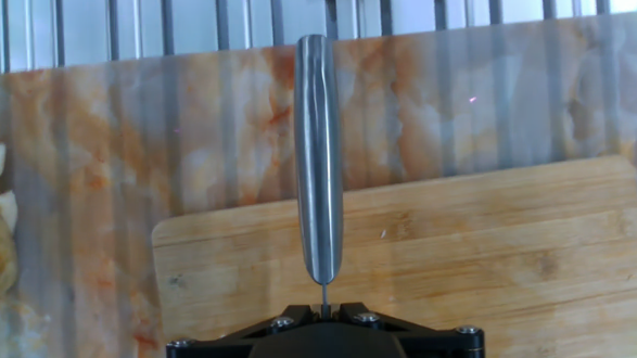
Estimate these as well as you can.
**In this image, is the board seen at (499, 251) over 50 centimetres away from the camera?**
No

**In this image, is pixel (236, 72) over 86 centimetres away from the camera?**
No

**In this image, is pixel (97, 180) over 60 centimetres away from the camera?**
No

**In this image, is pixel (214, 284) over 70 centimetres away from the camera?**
No

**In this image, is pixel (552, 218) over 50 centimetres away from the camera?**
No

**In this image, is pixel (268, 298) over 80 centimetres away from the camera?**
No

